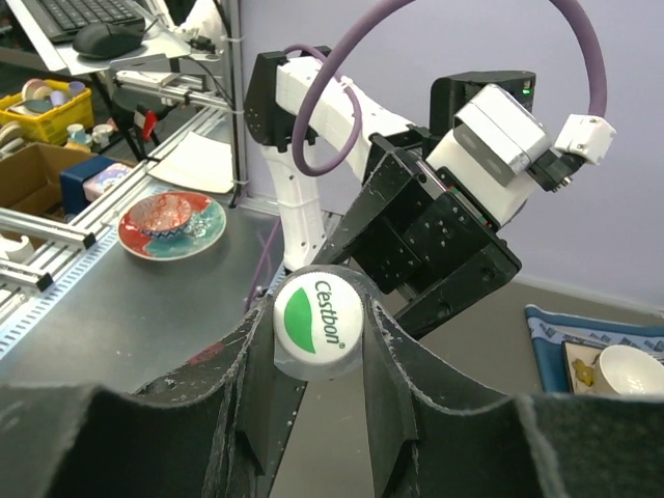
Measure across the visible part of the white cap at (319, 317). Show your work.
Real size ~ 3.2 cm
Endpoints: (319, 272), (319, 365)
Apparent size = 365 - 272 = 93 px
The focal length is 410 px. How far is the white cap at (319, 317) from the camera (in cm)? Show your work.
Depth = focal length * real size / apparent size = 410 * 3.2 / 93 = 14.1 cm
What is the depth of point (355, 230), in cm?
24.6
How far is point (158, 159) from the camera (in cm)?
103.4
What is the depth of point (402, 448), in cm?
7.3
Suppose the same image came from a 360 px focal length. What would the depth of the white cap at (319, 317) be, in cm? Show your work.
Depth = focal length * real size / apparent size = 360 * 3.2 / 93 = 12.4 cm
